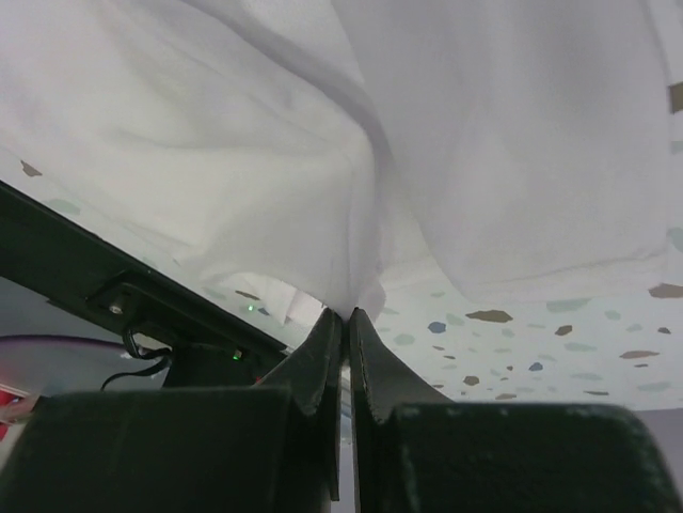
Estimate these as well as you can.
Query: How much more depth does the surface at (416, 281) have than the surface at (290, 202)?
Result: By about 0.035 m.
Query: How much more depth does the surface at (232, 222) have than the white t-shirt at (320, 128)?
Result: By about 0.044 m.
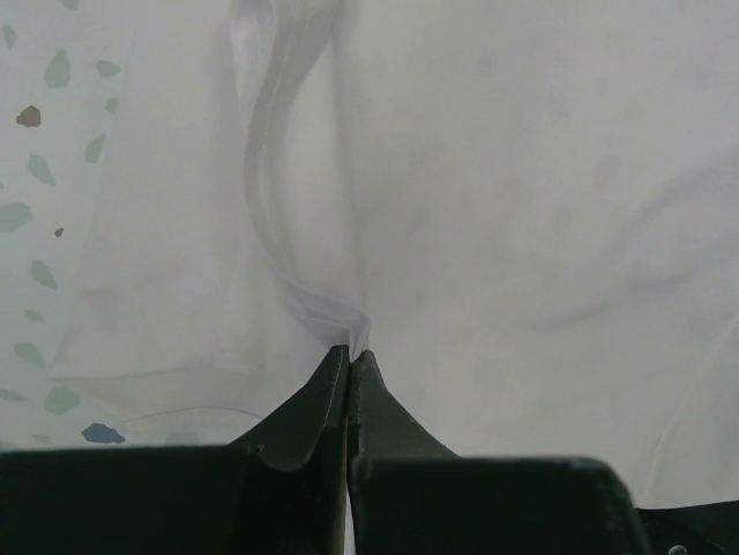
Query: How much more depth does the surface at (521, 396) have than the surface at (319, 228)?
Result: By about 0.036 m.
